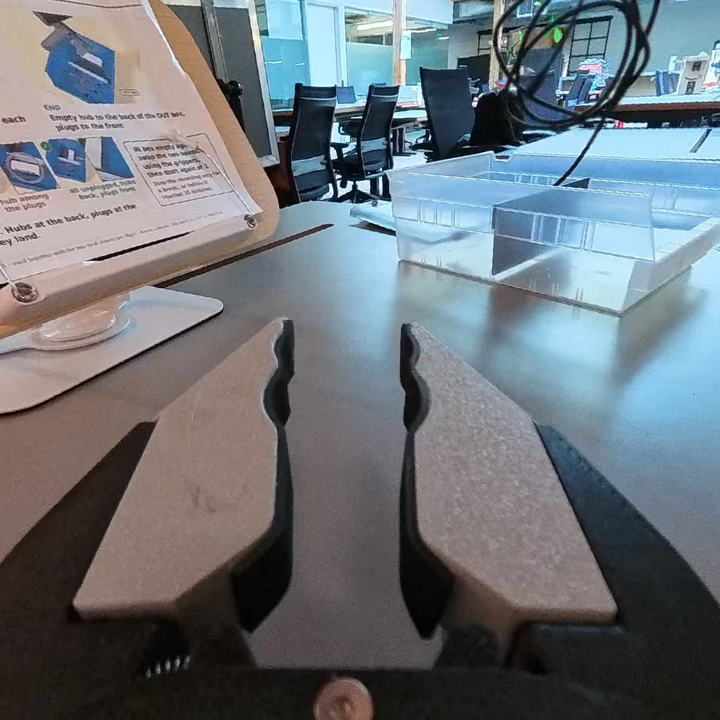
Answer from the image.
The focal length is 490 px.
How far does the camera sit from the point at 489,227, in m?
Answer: 0.490
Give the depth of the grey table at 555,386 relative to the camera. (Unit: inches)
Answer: 13.2
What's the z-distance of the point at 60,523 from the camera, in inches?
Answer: 2.8
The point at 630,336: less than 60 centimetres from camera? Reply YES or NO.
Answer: YES
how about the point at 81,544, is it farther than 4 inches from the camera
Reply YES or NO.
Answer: NO
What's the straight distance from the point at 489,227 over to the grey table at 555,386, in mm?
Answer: 216
